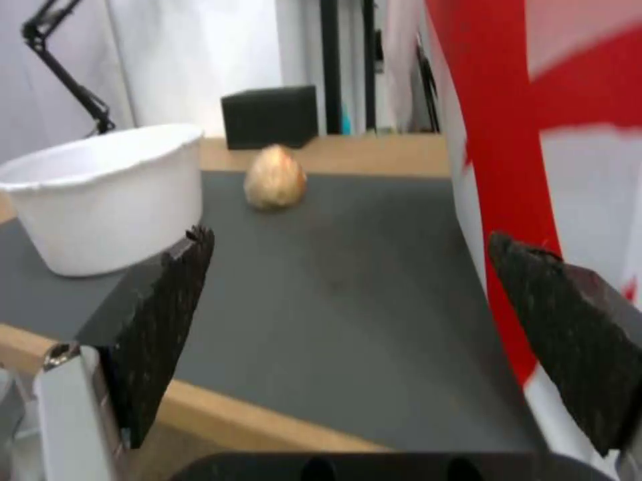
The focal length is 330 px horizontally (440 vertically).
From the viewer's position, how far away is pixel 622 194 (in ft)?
0.398

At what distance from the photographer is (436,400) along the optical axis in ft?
0.693

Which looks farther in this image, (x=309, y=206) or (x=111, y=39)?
(x=111, y=39)

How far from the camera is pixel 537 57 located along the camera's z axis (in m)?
0.138

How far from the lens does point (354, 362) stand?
24.4cm

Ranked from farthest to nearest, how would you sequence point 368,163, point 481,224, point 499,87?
point 368,163 → point 481,224 → point 499,87

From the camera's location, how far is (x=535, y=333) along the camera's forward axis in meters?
0.097

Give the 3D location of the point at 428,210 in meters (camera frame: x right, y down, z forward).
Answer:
(0.141, -0.030, 0.425)

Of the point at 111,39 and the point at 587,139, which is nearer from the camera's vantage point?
the point at 587,139

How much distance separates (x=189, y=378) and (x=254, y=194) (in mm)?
244

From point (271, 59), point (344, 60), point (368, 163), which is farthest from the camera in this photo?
point (344, 60)

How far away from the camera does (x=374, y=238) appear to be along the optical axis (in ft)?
1.255

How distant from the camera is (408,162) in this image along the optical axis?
1.960 feet

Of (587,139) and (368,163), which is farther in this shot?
(368,163)

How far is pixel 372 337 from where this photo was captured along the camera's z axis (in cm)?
26.1

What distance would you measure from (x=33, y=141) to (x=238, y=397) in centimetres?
128.5

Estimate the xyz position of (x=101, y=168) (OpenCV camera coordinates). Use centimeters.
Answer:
(-33.1, -8.3, 48.8)

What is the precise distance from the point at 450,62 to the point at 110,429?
19.9 centimetres

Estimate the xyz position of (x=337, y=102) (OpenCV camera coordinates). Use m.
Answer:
(0.048, -0.305, 0.946)

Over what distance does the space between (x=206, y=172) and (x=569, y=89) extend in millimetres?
641

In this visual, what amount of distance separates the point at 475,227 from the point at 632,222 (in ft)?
0.265

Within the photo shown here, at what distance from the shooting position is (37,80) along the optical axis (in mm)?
1068
